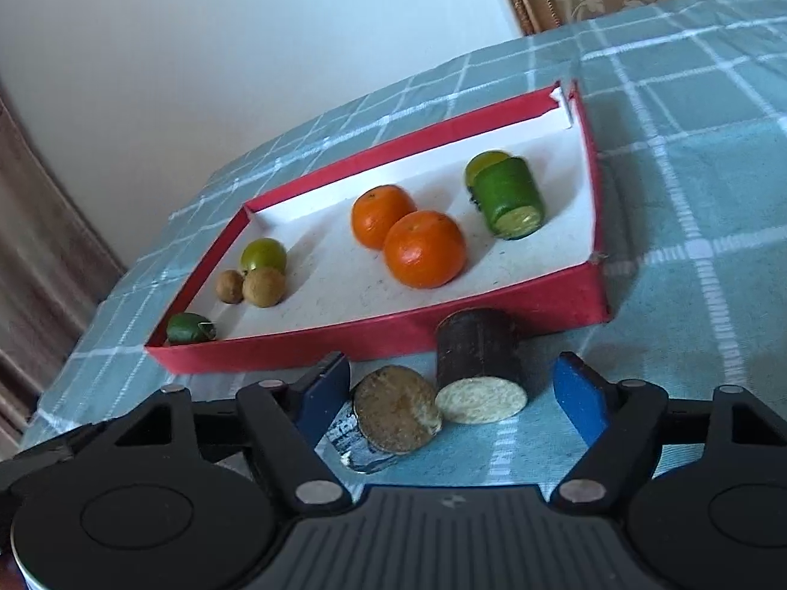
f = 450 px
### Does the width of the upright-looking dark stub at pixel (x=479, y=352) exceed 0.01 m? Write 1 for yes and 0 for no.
1

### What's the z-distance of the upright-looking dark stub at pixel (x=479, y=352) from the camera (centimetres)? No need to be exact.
15 cm

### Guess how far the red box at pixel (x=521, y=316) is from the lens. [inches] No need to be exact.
7 in

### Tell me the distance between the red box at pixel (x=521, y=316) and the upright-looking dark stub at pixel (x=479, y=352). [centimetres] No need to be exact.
3 cm

